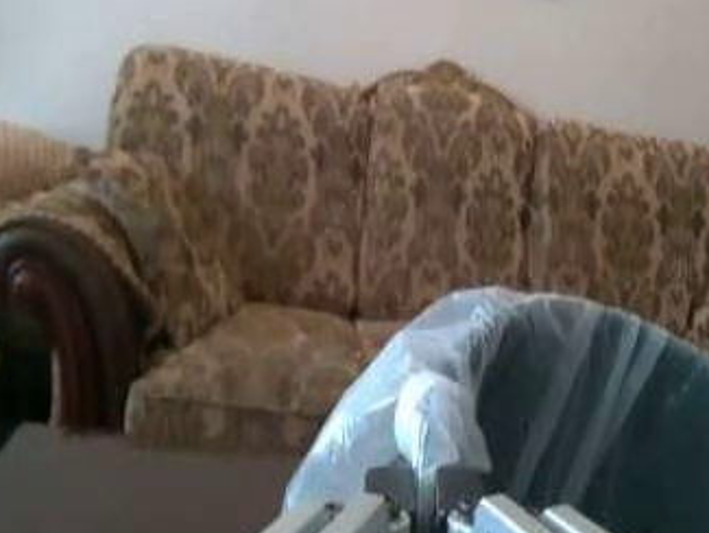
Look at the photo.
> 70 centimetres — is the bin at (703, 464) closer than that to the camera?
yep
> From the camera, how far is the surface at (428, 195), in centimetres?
Estimated at 218.8 centimetres.
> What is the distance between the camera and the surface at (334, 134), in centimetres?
Its depth is about 215.9 centimetres.
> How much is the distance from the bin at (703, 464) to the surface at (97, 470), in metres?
0.931 metres
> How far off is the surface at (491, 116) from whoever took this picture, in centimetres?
224.0 centimetres or so.
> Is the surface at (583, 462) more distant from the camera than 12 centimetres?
yep
